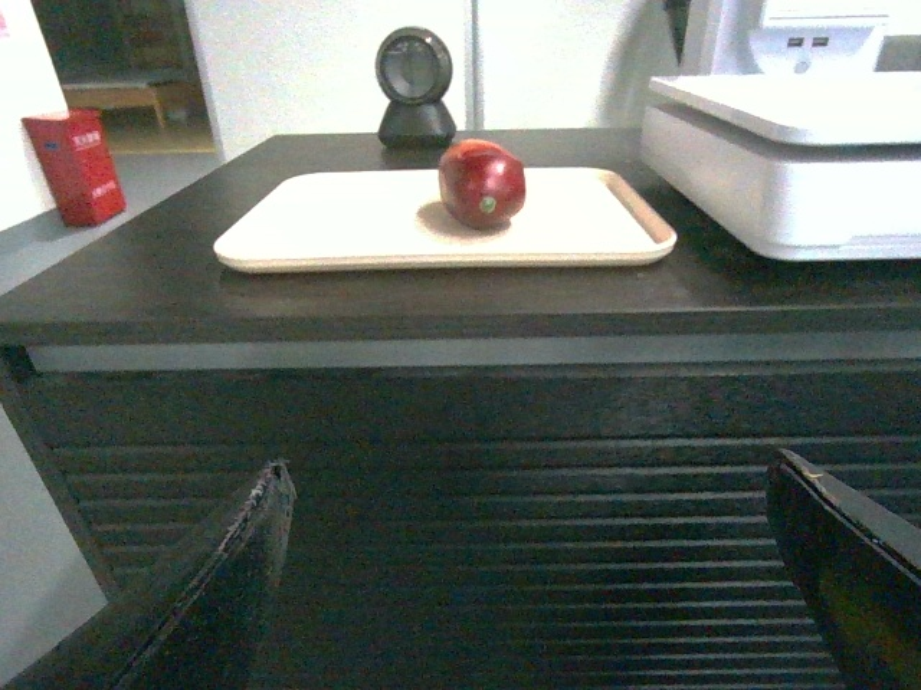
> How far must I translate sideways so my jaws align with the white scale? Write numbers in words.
right seventeen centimetres
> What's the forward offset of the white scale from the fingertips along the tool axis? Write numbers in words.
twenty-four centimetres
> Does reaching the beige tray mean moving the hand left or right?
left
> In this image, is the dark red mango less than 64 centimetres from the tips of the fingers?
yes
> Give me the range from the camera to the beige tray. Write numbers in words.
forty-six centimetres
